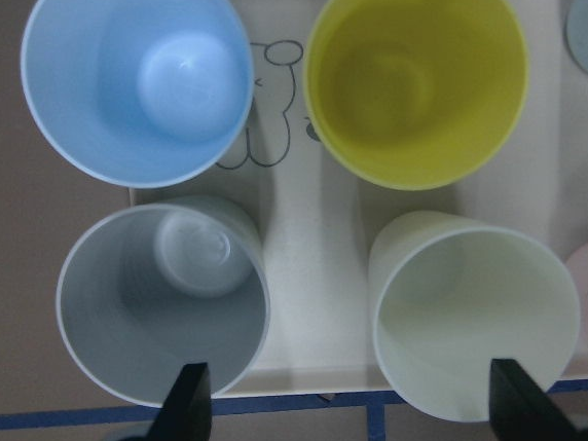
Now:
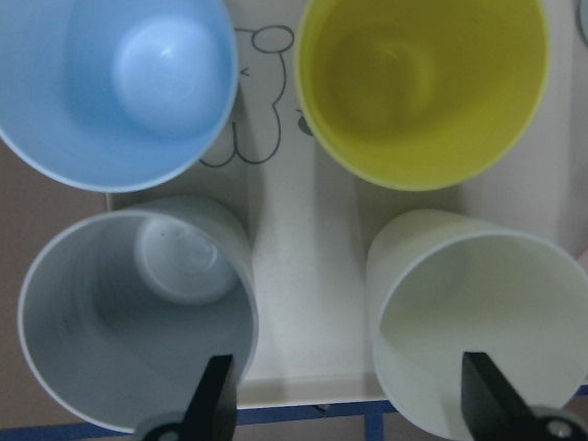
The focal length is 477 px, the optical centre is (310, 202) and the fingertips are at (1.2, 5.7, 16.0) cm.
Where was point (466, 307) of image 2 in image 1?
[462, 302]
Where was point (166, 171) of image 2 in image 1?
[184, 172]
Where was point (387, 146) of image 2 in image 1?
[387, 150]
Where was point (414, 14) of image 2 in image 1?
[412, 31]
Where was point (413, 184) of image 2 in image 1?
[411, 184]
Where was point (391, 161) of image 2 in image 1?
[390, 164]
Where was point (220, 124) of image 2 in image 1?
[236, 130]
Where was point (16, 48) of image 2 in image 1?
[59, 60]
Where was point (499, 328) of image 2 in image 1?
[492, 322]
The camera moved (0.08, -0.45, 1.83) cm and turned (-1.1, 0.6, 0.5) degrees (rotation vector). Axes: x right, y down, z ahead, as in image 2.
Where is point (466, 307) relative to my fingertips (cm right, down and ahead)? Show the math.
In image 1: (462, 302)
Lens distortion: small
Without the rotation = (462, 302) rotated by (1.1, -0.6, -0.5) degrees = (457, 291)
Shift in y = 291 - 307 = -16 px
Pixels from centre = 291 - 202 = 89 px
Depth = (focal length × move down - pixels from centre × move ahead) / shift = (477 × (-0.45) - 89 × 1.83) / (-16) = (-214.65 - 162.87) / (-16) = -377.52 / (-16) = 23.6 cm
Right of the camera = (x - centre x) × depth / focal length = (466 - 310) × 23.6 / 477 = 7.7 cm
Down from the camera = (y - centre y) × depth / focal length = (307 - 202) × 23.6 / 477 = 5.2 cm
From the fingertips = (right, down, depth) - fingertips = (7.7, 5.2, 23.6) - (1.2, 5.7, 16.0) = (6.5, -0.5, 7.6) cm
Between the fingers? no
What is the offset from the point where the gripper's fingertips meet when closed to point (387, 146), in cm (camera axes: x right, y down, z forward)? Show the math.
In image 1: (387, 150)
Lens distortion: small
Without the rotation = (387, 150) rotated by (1.1, -0.6, -0.5) degrees = (382, 140)
Shift in y = 140 - 146 = -6 px, too small to triangulate
Depth by eye ≈ 20.1 cm
Right of the camera = (x - centre x) × depth / focal length = (387 - 310) × 20.1 / 477 = 3.2 cm
Down from the camera = (y - centre y) × depth / focal length = (146 - 202) × 20.1 / 477 = -2.4 cm
From the fingertips = (right, down, depth) - fingertips = (3.2, -2.4, 20.1) - (1.2, 5.7, 16.0) = (2.0, -8.1, 4.1) cm
Between the fingers? no
